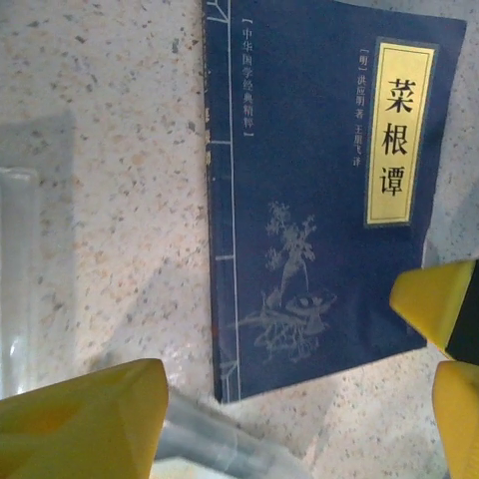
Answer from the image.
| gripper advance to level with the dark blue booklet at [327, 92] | 13.3 centimeters |
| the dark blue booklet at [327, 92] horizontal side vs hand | right |
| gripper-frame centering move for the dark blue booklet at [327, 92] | right: 1.3 centimeters, up: 5.1 centimeters |
